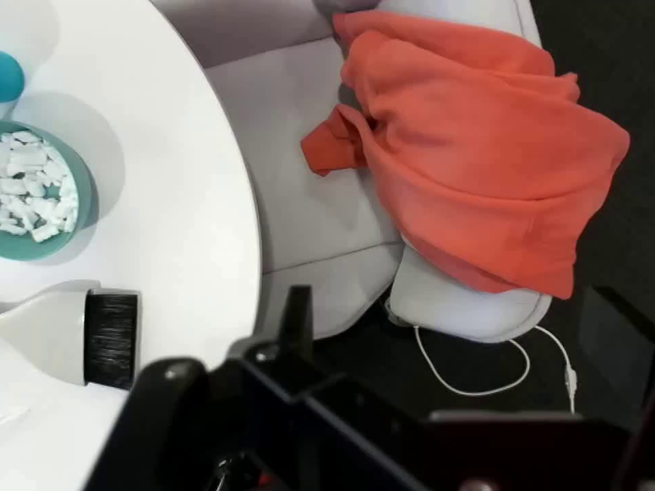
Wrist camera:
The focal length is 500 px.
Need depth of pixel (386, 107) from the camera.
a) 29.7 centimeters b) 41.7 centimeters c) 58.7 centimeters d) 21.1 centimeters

c

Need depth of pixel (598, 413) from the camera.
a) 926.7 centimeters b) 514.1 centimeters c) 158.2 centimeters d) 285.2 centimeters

c

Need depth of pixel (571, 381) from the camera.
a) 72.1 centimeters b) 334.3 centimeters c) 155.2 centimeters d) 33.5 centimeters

c

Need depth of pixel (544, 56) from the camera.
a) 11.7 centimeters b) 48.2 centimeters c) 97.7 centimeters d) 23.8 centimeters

b

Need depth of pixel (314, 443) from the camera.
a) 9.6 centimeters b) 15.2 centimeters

a

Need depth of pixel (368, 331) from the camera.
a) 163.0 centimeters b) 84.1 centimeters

a

